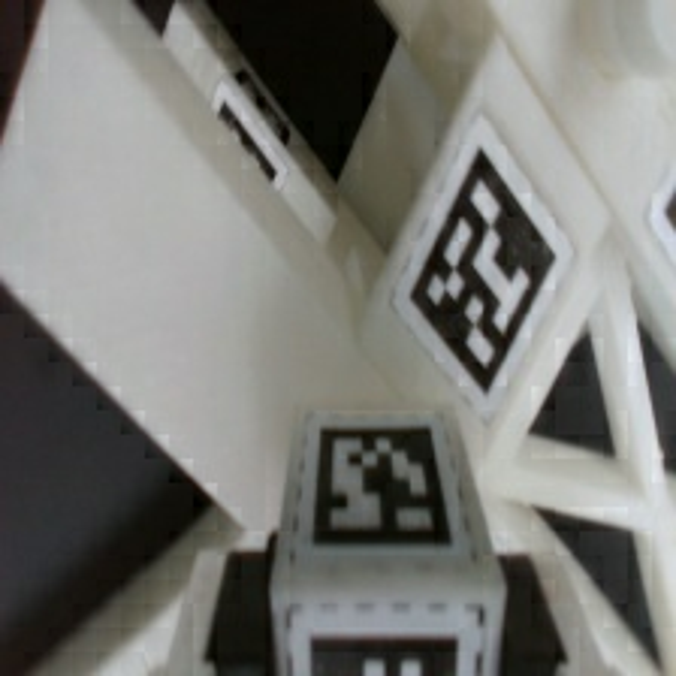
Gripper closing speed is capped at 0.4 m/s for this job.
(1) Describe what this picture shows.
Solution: A blurry close-up of white panels and struts carrying black-and-white fiducial markers, with a marker-covered block at the bottom edge and dark areas behind.
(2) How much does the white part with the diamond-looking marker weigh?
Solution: Can't tell from a photo
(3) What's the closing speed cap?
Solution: 0.4 m/s
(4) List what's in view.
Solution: Black-and-white square markers, white panels and struts, a marker-covered block, dark background
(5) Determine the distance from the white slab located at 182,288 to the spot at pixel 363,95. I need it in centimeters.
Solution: 10.5
